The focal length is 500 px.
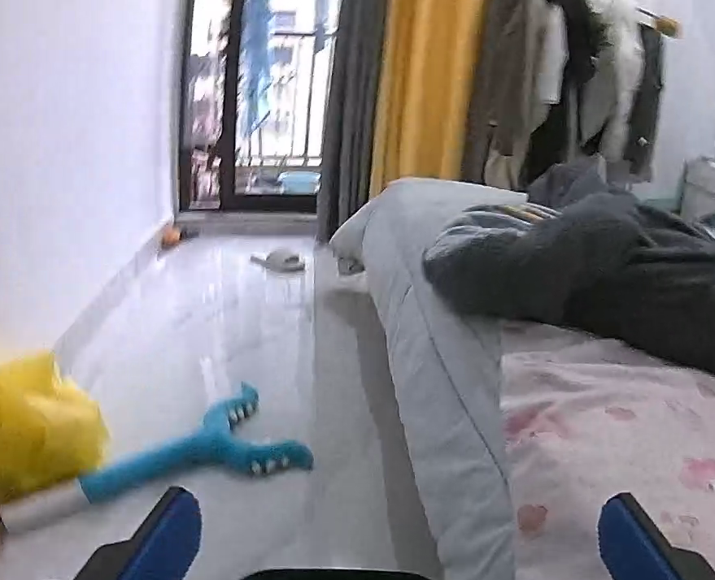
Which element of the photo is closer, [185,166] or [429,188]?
[429,188]

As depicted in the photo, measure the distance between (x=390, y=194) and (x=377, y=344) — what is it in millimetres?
422

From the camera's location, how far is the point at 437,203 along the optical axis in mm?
1139

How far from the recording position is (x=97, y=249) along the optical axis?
143.3cm

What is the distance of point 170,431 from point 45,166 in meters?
0.733

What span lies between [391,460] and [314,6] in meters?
2.923

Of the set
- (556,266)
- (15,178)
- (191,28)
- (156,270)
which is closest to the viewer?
(556,266)

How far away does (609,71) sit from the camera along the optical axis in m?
1.852

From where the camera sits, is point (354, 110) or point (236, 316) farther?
point (354, 110)

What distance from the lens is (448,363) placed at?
61.3 centimetres

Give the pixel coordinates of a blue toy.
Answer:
[206,454]

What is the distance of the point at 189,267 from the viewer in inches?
74.62

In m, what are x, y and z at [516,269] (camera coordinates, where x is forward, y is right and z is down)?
(0.535, 0.176, -0.025)

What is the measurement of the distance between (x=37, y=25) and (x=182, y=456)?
1.052 meters

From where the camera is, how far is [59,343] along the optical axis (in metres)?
1.157

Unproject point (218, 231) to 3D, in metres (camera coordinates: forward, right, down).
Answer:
(2.331, -0.666, -0.288)

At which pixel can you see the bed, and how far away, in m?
(710,465), 0.323 m

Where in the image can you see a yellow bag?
(30, 437)

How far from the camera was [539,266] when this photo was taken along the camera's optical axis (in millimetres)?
532

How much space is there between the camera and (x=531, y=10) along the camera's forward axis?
168.0 cm
